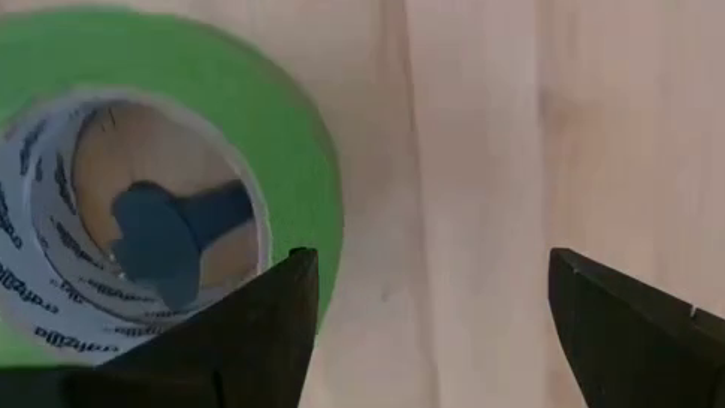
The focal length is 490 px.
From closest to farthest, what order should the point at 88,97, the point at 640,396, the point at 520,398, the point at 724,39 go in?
1. the point at 640,396
2. the point at 88,97
3. the point at 724,39
4. the point at 520,398

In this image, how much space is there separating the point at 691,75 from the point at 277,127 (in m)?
0.16

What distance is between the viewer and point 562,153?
0.591 feet

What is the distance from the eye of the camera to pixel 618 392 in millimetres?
79

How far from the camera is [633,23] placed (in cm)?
16.9

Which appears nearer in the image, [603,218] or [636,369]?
[636,369]

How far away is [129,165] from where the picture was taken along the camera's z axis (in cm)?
18.0

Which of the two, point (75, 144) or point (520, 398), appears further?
point (520, 398)

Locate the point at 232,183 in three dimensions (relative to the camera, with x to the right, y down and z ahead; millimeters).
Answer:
(-44, -7, 169)

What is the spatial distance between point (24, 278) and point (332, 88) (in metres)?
0.11

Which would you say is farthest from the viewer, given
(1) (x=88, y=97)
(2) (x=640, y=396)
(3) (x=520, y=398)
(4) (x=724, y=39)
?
(3) (x=520, y=398)

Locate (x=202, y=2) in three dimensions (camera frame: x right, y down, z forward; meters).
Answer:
(-0.055, -0.069, 0.167)

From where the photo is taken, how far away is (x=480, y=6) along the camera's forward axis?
0.548ft

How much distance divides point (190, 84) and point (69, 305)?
0.08m

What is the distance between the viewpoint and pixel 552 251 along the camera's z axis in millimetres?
110

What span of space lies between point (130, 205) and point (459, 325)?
0.424 ft

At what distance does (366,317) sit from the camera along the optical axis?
0.20 m

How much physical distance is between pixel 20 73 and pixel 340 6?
96 mm

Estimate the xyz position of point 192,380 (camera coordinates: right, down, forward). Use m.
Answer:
(-0.019, 0.019, 0.055)

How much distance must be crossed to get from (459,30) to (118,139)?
12.8 cm

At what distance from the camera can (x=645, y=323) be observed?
0.229 ft

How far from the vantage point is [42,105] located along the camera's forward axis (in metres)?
0.13

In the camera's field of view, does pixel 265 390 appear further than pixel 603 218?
No
